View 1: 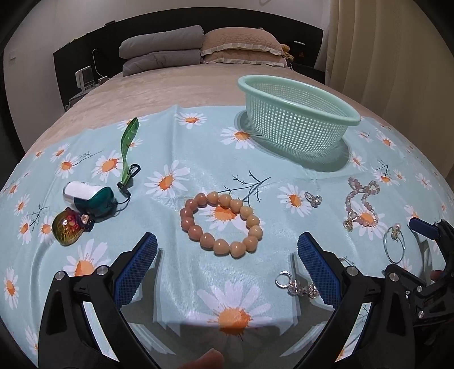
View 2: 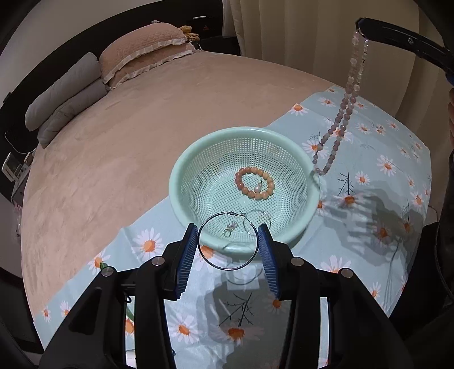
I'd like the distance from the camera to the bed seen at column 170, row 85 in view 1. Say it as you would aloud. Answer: twenty inches
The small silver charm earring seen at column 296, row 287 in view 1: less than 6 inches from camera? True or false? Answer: true
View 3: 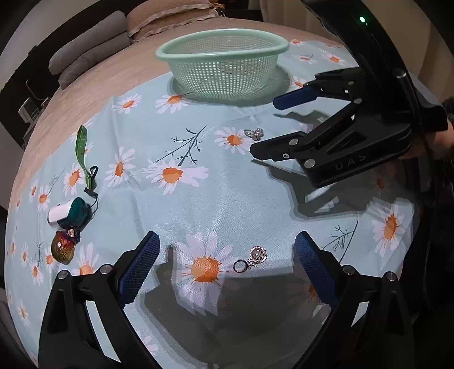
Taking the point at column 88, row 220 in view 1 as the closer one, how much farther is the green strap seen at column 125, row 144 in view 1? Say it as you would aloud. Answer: four inches
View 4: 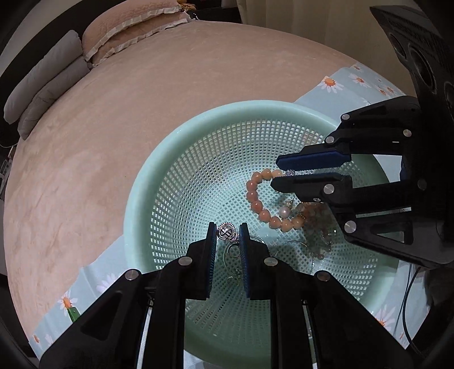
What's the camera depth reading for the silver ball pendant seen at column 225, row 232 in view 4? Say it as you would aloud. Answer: five inches
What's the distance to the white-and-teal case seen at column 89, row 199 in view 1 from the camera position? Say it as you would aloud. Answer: five inches
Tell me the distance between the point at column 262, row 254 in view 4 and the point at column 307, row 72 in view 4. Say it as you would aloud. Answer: fifteen inches
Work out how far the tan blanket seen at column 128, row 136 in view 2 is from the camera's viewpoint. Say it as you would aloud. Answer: eighteen inches
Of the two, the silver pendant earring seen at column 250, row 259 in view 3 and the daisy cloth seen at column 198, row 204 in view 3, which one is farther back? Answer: the daisy cloth
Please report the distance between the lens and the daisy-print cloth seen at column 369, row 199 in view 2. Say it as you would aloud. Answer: eleven inches
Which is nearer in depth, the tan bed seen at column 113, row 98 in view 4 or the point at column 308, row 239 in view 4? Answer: the point at column 308, row 239 in view 4
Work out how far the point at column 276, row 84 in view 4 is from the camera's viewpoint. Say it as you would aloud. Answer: eleven inches
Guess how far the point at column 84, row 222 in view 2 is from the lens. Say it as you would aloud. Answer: twelve inches
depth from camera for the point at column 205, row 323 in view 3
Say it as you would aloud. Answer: four inches
